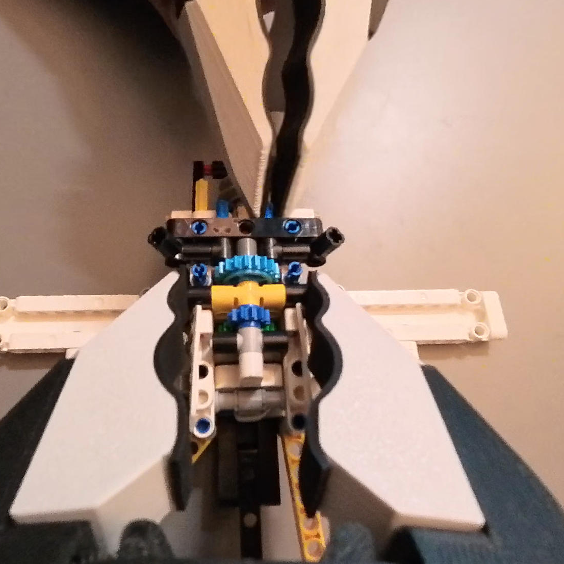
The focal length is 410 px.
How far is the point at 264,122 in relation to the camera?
13.2cm

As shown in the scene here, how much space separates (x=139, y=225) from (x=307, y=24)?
0.11m

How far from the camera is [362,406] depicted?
81 millimetres

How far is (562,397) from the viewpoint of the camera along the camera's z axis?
19.7 cm

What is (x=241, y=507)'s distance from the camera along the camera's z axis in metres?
0.13

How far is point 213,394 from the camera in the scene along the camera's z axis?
124 millimetres

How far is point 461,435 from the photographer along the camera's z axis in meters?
0.08

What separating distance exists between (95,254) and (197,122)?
8.5 centimetres

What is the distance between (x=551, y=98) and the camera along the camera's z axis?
24.2cm

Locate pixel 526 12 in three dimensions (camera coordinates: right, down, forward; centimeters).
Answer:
(13.6, -15.1, 25.6)

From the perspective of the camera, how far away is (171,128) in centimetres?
21.0

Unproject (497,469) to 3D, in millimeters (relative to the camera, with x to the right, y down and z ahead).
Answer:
(36, 32, 70)

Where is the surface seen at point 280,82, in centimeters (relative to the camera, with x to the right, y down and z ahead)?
(-0.2, -7.4, 16.0)

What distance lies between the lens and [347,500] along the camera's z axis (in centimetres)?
6.8
